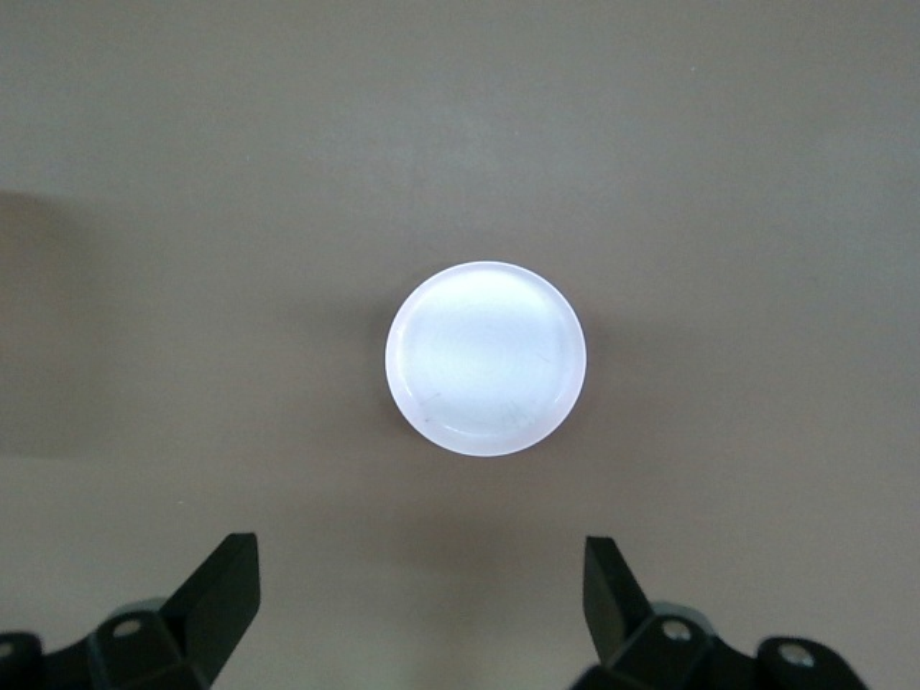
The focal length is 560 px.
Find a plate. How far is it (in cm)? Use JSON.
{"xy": [486, 360], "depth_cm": 52.2}
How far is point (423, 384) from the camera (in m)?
0.528
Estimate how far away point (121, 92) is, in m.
0.483
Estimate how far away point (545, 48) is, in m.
0.472
